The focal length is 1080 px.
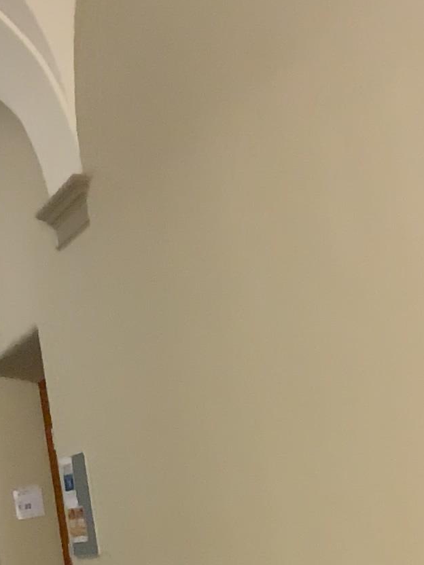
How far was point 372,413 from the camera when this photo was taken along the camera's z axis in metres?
3.59

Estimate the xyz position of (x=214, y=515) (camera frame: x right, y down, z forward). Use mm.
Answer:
(10, 1011, 4636)

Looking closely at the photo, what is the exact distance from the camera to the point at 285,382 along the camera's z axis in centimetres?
407

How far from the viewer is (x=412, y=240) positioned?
338cm

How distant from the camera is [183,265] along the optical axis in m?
4.77

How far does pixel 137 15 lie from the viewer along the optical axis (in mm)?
5091

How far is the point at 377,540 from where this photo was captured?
3.60 m

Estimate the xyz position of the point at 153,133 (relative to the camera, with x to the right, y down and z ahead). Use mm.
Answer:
(-270, -671, 4991)

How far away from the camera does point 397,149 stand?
11.2 feet

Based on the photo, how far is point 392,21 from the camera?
343cm

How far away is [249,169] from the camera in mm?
4237
